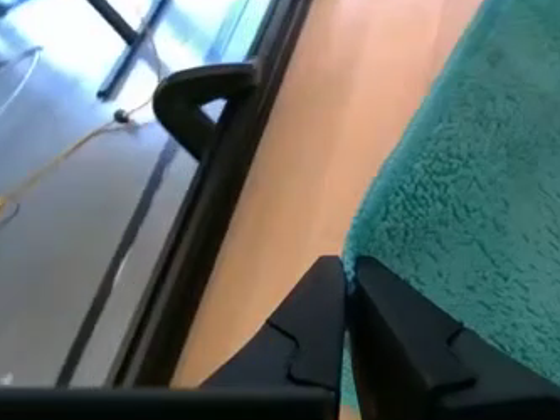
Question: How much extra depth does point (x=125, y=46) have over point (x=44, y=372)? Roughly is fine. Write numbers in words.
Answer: Four feet.

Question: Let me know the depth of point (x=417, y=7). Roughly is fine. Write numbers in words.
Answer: One foot.

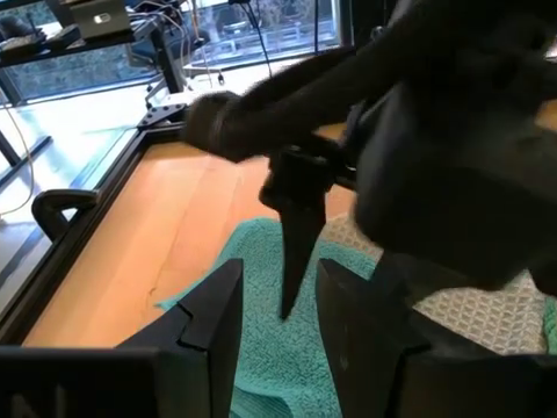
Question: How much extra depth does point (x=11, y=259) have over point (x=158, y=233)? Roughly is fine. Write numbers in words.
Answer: Four feet.

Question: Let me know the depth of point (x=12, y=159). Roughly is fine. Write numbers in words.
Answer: Eight feet.

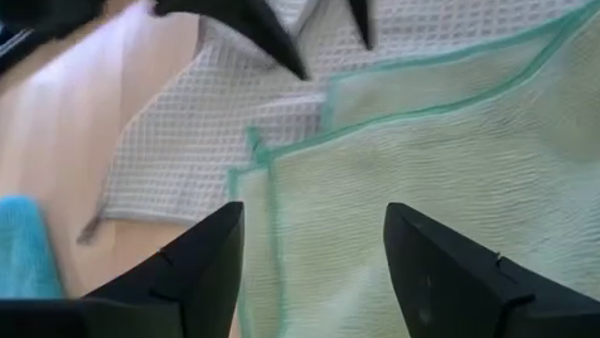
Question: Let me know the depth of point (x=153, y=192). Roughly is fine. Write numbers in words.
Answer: One foot.

